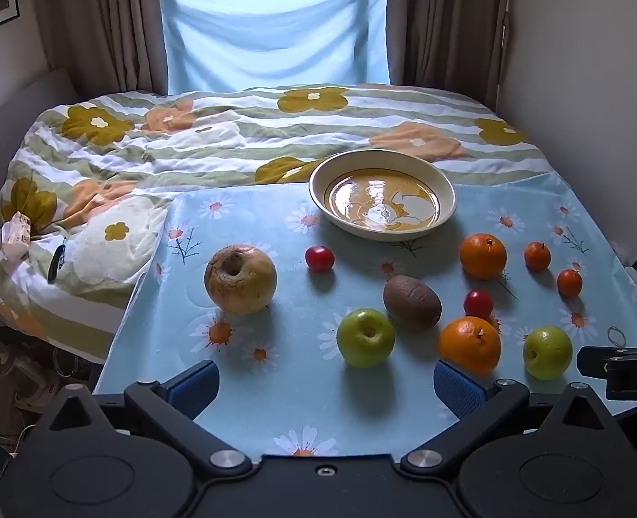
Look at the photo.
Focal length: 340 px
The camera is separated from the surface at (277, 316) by 34 cm.
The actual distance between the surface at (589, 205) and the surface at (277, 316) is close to 111 cm.
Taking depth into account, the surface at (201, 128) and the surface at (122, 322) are 99 cm apart.
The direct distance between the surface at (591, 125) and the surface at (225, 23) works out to 160 cm.
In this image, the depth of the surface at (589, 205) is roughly 84 cm.
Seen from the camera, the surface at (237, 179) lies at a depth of 85 cm.
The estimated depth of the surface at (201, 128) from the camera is 109 cm.
